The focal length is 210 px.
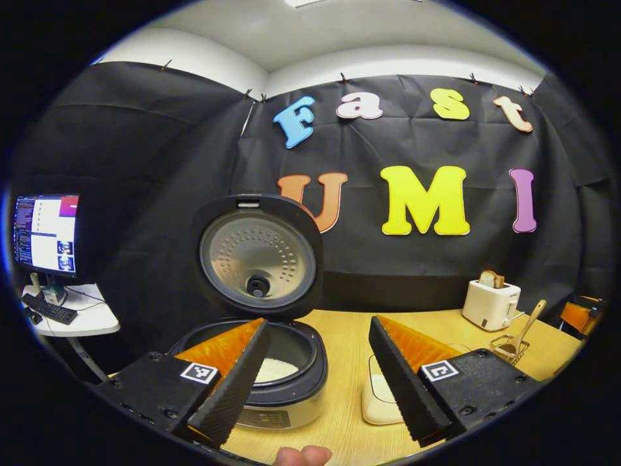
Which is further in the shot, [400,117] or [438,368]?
[400,117]

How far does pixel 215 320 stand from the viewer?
11.40 inches

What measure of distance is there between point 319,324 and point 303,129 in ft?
3.165

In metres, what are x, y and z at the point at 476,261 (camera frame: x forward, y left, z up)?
(0.547, -0.583, -0.112)

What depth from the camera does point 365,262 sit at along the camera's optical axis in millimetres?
731

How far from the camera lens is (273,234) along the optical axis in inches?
11.44

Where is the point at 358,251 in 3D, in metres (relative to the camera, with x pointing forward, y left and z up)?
(0.746, -0.179, -0.078)

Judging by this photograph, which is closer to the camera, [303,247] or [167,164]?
[303,247]

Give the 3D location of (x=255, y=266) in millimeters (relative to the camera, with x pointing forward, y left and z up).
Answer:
(316, 87, -60)

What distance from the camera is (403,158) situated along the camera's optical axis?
67.6 centimetres

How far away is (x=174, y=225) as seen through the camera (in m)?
0.755

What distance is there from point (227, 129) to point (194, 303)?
3.357 feet

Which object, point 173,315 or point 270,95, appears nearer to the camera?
point 173,315

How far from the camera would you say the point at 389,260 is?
0.693 m

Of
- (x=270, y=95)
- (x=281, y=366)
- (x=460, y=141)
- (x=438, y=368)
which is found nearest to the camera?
(x=438, y=368)

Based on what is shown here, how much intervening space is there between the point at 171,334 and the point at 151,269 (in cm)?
36.2

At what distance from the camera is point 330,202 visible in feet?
2.687

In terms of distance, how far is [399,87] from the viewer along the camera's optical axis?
67.0cm

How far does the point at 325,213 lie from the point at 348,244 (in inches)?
6.92

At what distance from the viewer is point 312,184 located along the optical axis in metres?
0.862

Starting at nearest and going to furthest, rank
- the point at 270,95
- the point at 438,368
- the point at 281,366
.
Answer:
1. the point at 438,368
2. the point at 281,366
3. the point at 270,95

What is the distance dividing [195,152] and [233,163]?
246 millimetres
